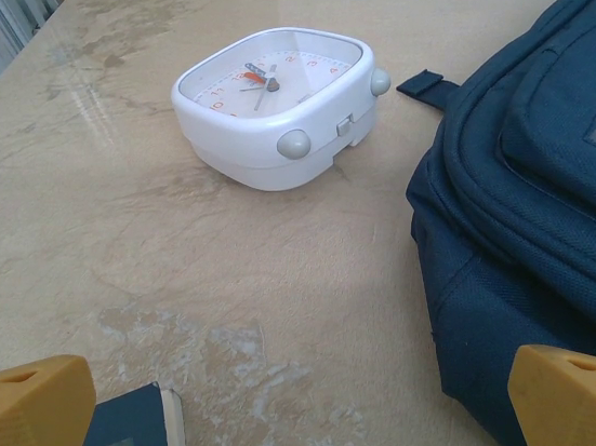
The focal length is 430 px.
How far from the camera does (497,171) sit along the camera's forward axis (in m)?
0.140

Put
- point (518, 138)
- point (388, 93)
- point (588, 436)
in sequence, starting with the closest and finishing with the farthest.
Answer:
point (588, 436), point (518, 138), point (388, 93)

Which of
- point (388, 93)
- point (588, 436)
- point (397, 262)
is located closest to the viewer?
point (588, 436)

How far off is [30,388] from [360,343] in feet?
0.380

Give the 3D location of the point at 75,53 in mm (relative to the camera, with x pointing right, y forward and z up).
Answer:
(-174, 324, 132)

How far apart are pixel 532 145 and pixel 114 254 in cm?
18.1

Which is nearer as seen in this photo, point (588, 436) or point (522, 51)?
point (588, 436)

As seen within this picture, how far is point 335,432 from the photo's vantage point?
0.478 feet

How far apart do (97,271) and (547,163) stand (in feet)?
0.615

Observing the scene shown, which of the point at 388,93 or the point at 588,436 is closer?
the point at 588,436

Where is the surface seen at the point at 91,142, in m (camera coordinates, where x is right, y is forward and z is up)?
(-0.126, 0.255, 0.049)

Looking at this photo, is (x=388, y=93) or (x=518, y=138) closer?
(x=518, y=138)

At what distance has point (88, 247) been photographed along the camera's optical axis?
0.206 metres

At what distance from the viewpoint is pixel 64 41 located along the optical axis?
0.337 m

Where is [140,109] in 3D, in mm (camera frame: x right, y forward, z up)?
(-102, 270, 73)

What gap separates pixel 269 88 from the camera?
20.2 cm

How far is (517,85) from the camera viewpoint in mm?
161

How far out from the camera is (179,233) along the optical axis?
0.206 meters

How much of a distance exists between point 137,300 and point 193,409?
0.183 ft

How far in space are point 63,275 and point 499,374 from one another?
18.5cm

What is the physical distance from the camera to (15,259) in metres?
0.206

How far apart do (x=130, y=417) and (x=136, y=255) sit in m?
0.082

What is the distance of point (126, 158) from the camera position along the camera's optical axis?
9.57 inches
